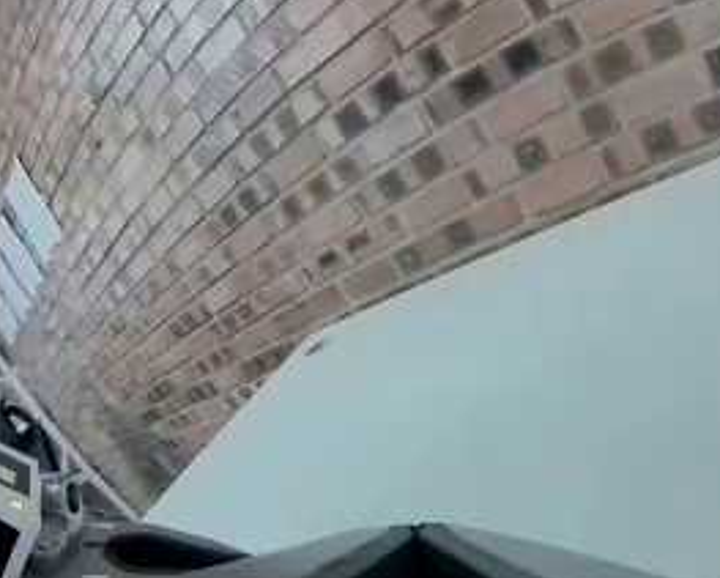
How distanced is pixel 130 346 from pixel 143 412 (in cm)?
30.8

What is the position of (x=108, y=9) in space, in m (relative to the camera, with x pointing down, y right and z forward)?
(-0.575, -0.527, 0.723)

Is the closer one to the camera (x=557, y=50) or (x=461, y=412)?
(x=461, y=412)

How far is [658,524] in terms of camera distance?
0.425ft

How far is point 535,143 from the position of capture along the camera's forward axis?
52.4 centimetres

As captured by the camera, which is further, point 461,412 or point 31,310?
point 31,310

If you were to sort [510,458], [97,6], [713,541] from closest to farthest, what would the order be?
[713,541] → [510,458] → [97,6]

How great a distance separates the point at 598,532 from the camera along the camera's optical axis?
0.479 ft

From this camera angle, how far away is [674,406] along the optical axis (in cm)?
17.6

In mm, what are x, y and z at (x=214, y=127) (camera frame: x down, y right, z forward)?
(-296, -268, 735)

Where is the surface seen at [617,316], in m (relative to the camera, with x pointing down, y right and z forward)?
(0.019, 0.196, 0.280)

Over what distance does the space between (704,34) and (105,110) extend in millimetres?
1087

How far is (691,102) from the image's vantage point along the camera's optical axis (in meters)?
0.410

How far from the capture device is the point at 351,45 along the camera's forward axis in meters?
0.574

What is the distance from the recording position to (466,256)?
2.089 feet

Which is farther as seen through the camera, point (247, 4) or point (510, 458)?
point (247, 4)

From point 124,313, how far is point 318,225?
742 mm

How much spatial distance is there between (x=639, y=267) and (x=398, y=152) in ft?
1.307

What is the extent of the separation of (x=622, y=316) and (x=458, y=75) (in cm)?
41.1

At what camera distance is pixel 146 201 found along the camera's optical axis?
0.892 m

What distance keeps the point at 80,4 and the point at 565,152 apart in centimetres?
102.1

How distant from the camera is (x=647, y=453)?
0.164 metres

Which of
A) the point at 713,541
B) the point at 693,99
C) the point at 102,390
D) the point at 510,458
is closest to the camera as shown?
the point at 713,541
